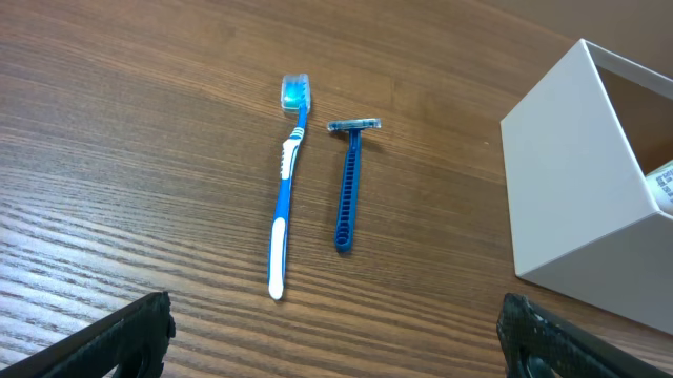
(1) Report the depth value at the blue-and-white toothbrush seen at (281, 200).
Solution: 22.5 cm
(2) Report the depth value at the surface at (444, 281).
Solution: 23.9 cm
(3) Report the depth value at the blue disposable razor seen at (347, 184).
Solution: 25.2 cm
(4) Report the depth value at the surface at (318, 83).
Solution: 31.6 cm
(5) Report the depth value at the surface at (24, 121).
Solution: 21.4 cm
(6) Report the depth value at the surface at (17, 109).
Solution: 21.7 cm
